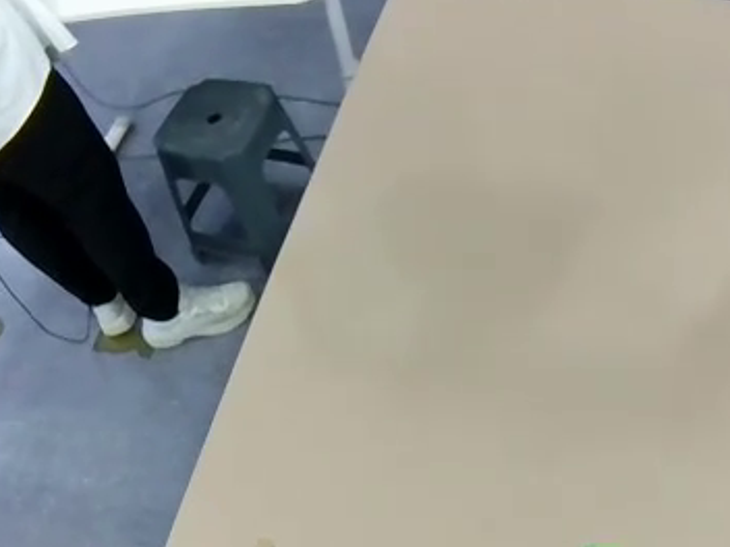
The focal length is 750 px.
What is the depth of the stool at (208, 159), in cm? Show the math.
Actual size ≈ 31.8 cm
Opposite edges: (154, 137), (273, 187)
Apparent size = √((273 - 154)² + (187 - 137)²) = 129 px
Depth = focal length · actual size / apparent size = 750 · 31.8 / 129 = 184.9 cm
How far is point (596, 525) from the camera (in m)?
0.665
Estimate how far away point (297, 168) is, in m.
2.104
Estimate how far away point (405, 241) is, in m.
0.859
